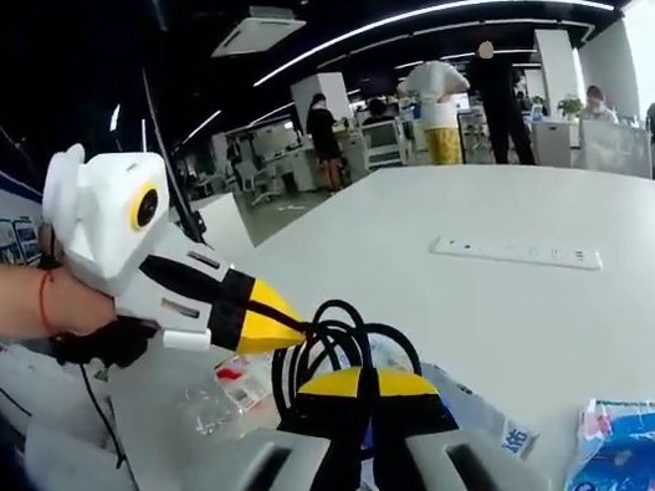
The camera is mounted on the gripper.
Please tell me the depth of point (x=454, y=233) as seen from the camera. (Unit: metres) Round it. approx. 0.45 m
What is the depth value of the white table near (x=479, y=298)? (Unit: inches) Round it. approx. 11 in
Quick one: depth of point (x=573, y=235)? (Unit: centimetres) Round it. approx. 31 cm
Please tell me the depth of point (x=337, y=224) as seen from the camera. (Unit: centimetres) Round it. approx. 65 cm
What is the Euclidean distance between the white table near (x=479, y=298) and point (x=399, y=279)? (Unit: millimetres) approx. 127 mm
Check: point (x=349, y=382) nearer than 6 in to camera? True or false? true
